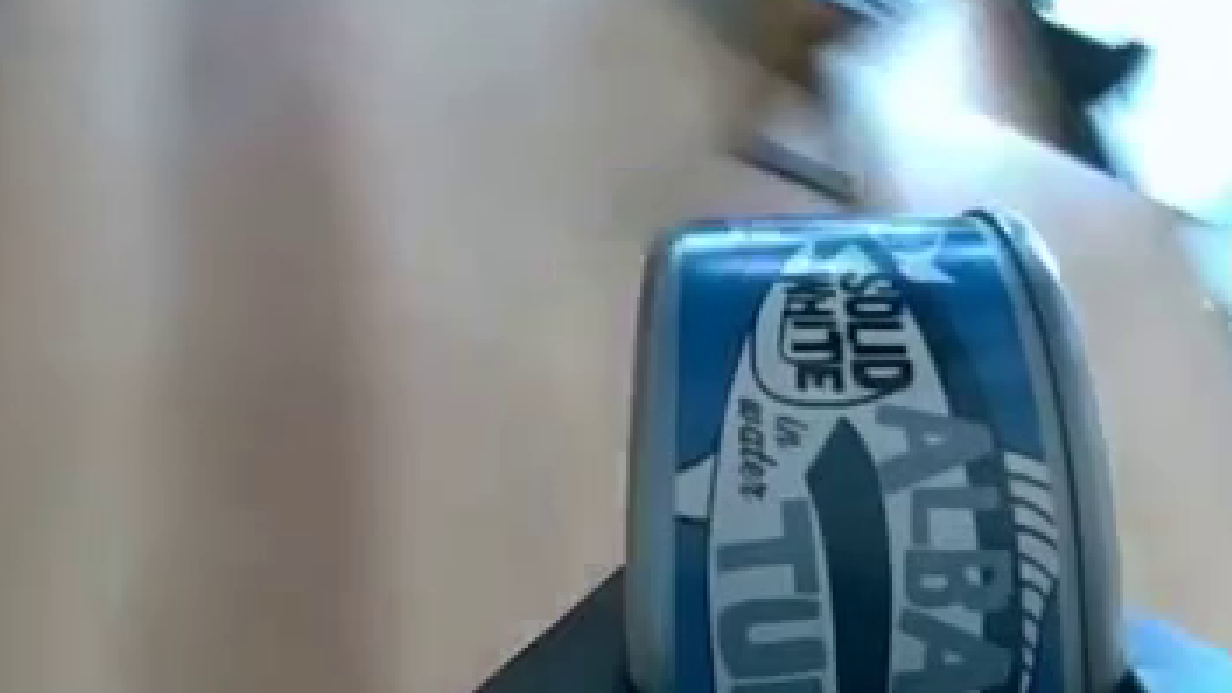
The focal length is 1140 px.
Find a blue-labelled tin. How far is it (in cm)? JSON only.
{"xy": [876, 631], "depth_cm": 7.8}
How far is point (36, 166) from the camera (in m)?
0.202
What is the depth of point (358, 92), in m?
0.259
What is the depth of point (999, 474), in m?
0.081
